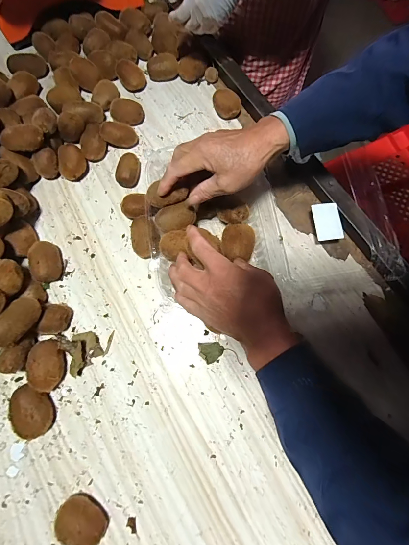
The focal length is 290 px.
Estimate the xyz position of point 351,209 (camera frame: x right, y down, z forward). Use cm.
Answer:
(24.0, -10.6, 46.0)

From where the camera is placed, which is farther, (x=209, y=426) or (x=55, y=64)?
(x=55, y=64)

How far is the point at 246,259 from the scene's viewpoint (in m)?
0.438

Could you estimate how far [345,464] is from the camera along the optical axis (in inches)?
9.86

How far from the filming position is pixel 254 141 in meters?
0.324

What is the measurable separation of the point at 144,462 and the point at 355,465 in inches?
11.29

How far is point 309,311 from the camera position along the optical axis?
457 mm

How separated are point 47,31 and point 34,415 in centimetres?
72.9

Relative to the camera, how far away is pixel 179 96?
552 mm

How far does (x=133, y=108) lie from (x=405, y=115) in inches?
17.02

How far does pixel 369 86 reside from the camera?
281mm

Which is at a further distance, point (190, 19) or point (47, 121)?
point (47, 121)

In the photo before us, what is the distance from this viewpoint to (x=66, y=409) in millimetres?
447

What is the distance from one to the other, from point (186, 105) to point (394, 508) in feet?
2.036

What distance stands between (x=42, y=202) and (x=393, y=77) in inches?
21.53

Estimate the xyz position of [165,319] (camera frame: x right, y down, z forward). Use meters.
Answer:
(-0.058, 0.066, 0.463)

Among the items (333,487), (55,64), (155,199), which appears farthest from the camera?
(55,64)

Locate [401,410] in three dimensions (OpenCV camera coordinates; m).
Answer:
(0.278, 0.189, 0.436)

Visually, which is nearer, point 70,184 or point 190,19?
point 190,19

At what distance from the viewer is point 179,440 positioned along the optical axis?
0.432 m

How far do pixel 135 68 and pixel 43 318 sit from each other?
0.480 metres

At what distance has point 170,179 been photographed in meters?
0.368

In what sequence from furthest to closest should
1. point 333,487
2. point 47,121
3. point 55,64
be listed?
1. point 55,64
2. point 47,121
3. point 333,487
